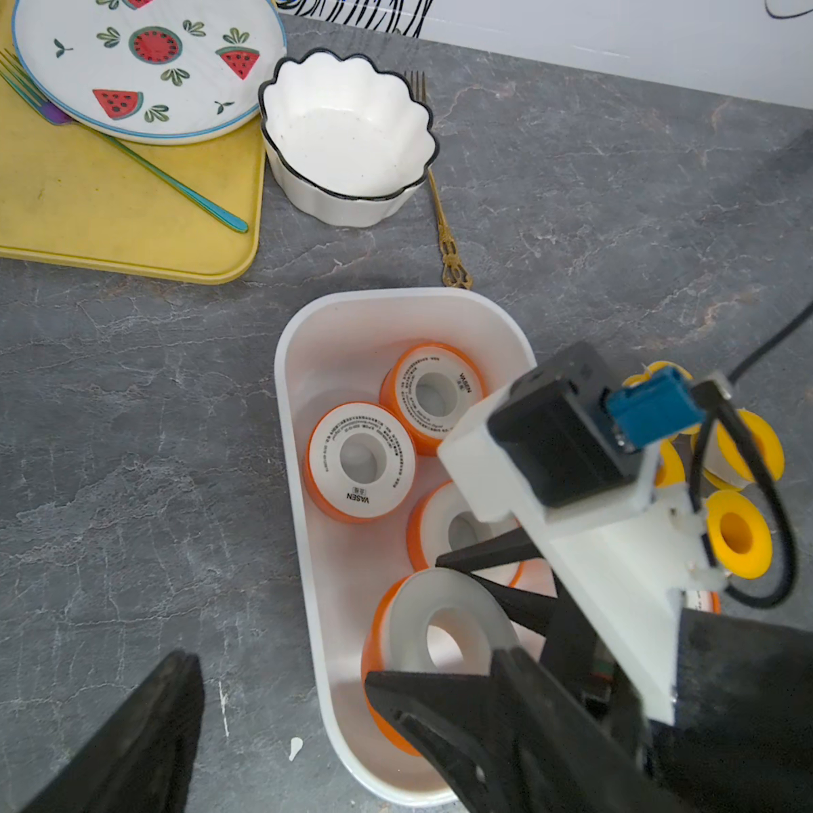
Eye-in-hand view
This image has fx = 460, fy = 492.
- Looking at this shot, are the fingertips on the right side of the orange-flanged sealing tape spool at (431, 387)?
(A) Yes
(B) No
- B
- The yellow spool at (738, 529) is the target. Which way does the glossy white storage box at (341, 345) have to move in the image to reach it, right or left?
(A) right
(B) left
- A
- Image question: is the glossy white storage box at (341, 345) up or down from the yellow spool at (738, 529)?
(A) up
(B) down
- A
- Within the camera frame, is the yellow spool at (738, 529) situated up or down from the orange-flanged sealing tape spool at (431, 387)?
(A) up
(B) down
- B
